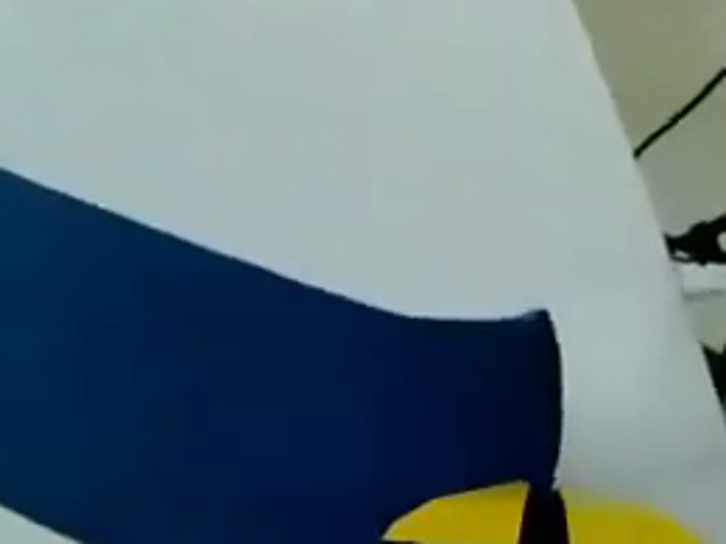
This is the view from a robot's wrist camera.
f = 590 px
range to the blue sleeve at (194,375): 19 centimetres
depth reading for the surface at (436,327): 19 centimetres
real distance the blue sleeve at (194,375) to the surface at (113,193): 11 centimetres
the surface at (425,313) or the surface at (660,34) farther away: the surface at (660,34)
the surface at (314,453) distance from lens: 17 centimetres
